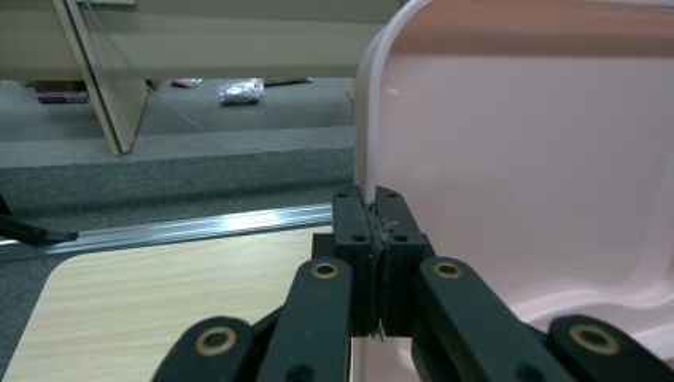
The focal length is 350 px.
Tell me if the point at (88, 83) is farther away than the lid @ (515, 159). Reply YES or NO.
YES

